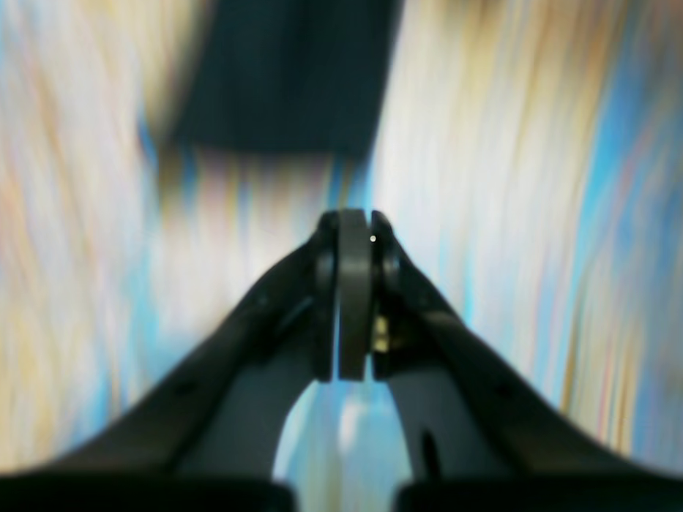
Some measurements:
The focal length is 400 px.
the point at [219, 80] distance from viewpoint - 204mm
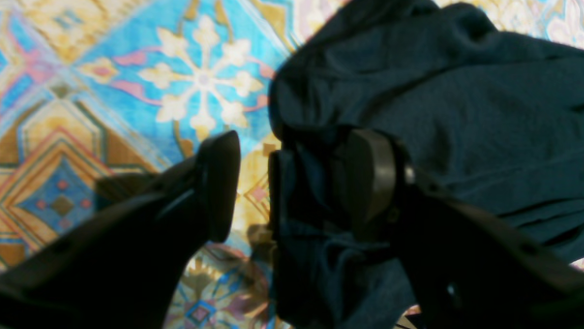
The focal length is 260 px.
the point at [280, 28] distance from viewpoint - 150mm
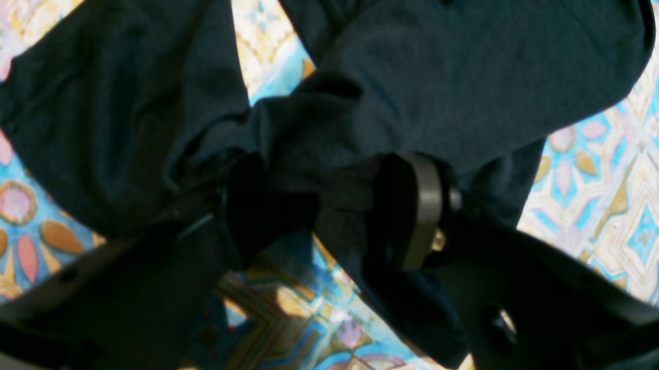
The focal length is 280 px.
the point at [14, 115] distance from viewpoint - 95mm
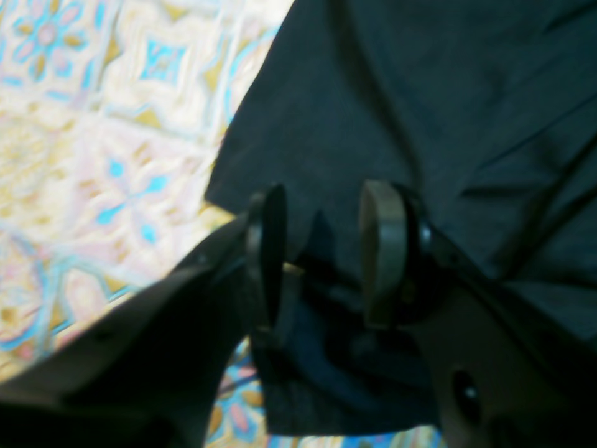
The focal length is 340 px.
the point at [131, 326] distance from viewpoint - 65mm
